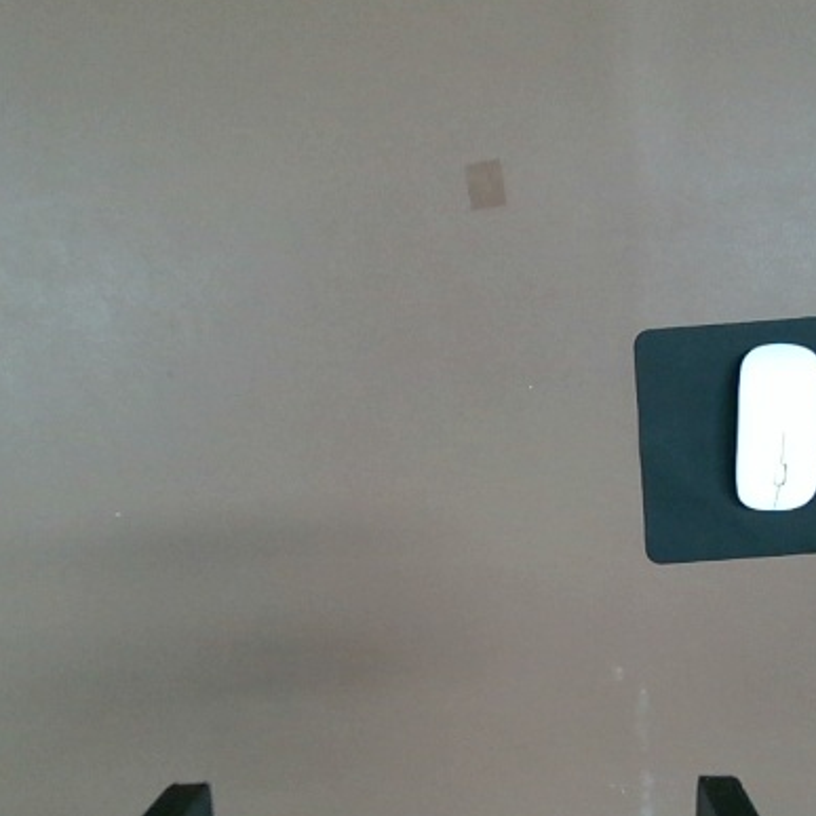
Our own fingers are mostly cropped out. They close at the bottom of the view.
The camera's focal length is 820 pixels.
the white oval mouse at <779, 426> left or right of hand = right
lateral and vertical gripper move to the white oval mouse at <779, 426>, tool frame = 18.9cm to the right, then 6.8cm up
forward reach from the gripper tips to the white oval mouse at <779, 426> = 38.8cm
